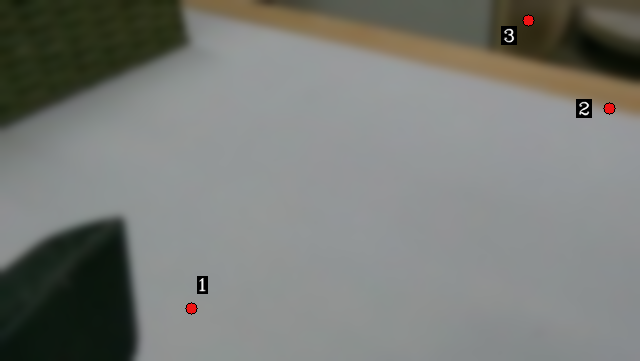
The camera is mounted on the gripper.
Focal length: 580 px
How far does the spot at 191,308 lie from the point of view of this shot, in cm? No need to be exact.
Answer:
Approximately 28 cm.
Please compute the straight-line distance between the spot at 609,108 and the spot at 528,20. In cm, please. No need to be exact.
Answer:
Approximately 131 cm.
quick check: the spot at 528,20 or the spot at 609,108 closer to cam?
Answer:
The spot at 609,108.
